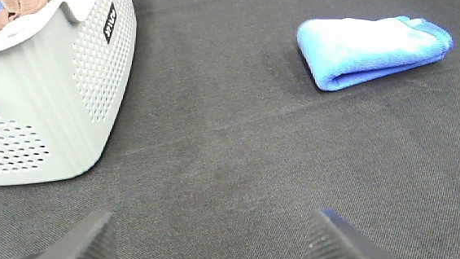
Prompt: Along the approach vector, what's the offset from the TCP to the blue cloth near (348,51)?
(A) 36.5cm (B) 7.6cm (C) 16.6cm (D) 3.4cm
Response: A

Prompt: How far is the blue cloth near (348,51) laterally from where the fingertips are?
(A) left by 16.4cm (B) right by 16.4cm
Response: B

